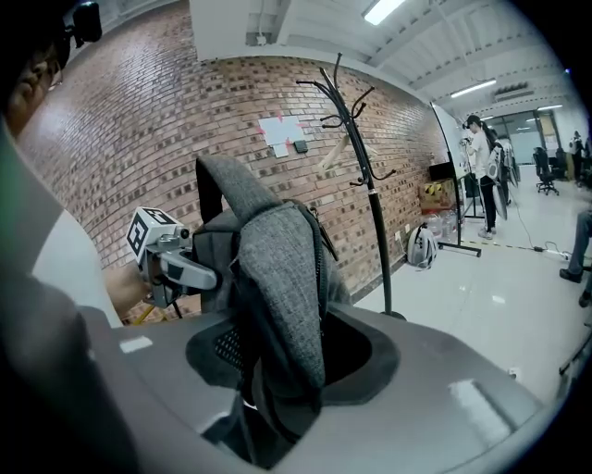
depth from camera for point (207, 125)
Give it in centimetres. Estimated at 67.5 centimetres.
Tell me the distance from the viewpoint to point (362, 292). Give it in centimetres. Approximately 121.7 centimetres.
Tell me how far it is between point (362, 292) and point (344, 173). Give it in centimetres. Around 108.4 centimetres, point to point.
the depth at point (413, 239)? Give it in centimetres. 128.6 centimetres, roughly.
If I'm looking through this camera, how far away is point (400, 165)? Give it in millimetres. Somewhere near 1279 millimetres.
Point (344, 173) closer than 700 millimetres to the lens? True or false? False
